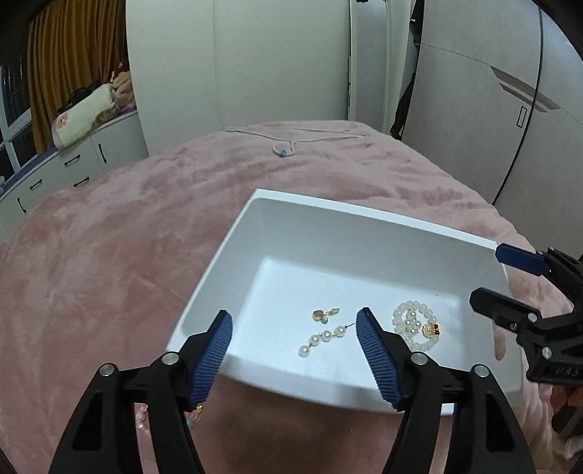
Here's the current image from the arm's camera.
Comparing how far the white tray located at column 350, row 217 and the pink blanket located at column 119, row 239 are from the camera, the farther is the pink blanket.
Looking through the camera, the small gold earring located at column 324, row 314 is about 25 cm away.
From the lens, the pearl drop earring located at column 323, row 339 is about 23 cm away.
The vector from pixel column 249, row 316 to the white tray located at column 350, row 217 has a length of 15 cm.
From where the picture was taken, pixel column 331, row 331 is about 24 cm away.
